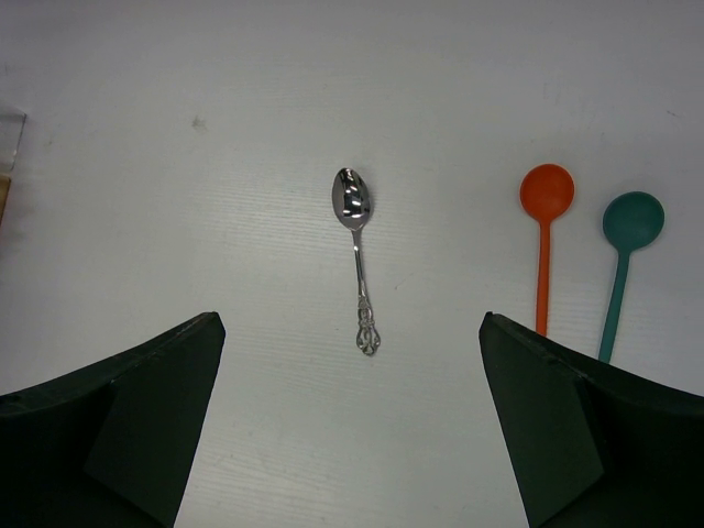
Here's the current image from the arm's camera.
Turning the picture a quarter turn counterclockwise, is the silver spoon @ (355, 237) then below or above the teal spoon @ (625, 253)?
below

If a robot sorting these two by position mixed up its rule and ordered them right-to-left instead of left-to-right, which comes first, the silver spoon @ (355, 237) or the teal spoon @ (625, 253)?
the teal spoon

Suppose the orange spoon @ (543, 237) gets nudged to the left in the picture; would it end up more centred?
yes

